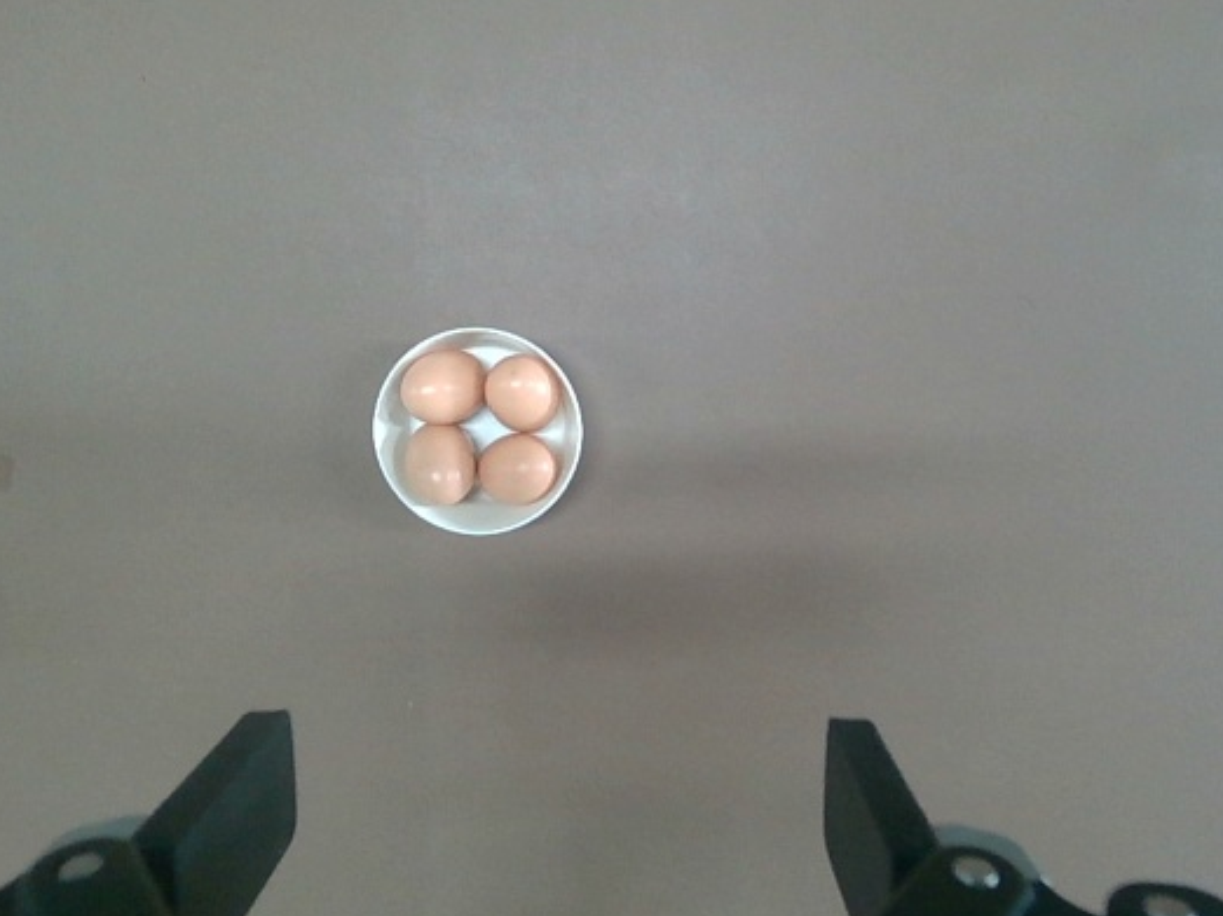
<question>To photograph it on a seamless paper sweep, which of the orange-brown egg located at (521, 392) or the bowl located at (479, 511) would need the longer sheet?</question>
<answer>the bowl</answer>
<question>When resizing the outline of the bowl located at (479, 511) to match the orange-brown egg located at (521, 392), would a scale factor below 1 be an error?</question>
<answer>no</answer>
